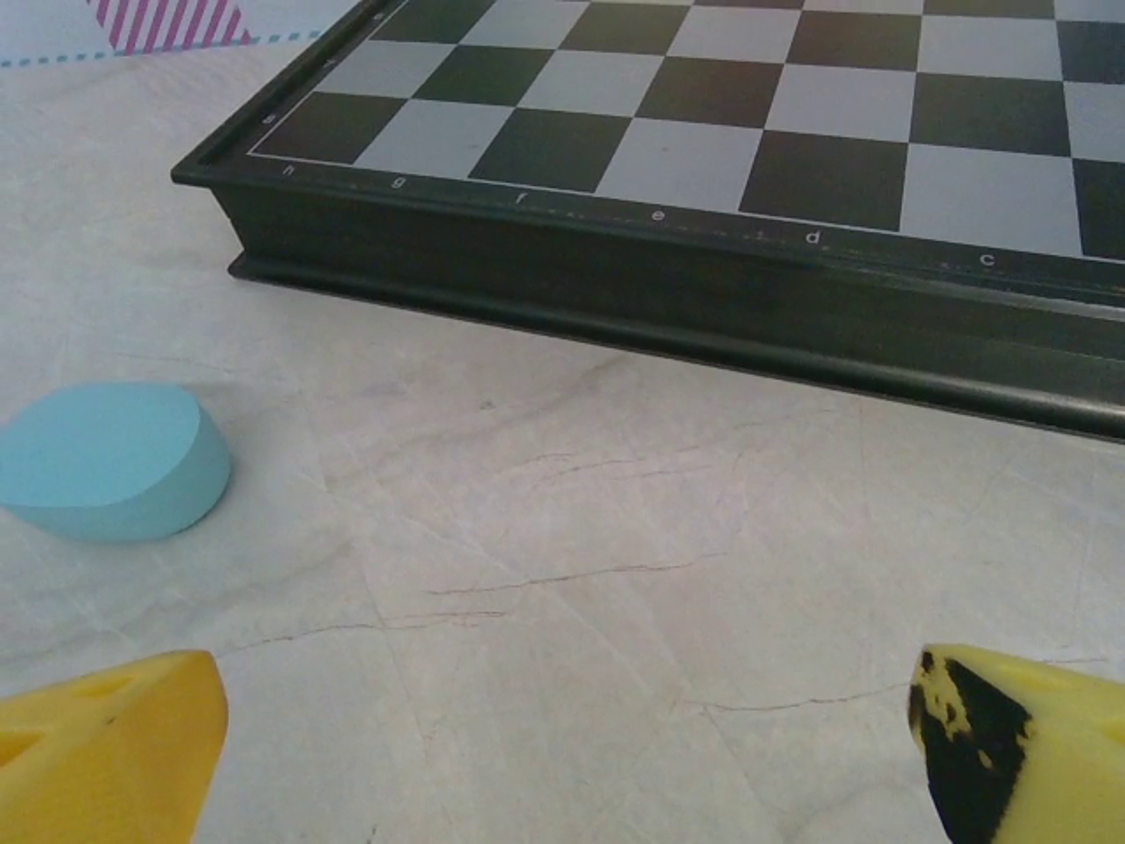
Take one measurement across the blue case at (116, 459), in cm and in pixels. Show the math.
Real size ≈ 4.4 cm
Endpoints: (116, 382), (116, 542)
Size in pixels = 542 − 382 = 160 px
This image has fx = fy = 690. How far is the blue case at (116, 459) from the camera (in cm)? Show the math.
Distance from the camera = focal length × real size / size in pixels = 690 × 4.4 / 160 = 19.0 cm
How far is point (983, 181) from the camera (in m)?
0.179
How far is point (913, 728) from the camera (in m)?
0.094
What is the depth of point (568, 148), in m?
0.208
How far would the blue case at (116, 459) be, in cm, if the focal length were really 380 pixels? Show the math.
Distance from the camera = focal length × real size / size in pixels = 380 × 4.4 / 160 = 10.5 cm
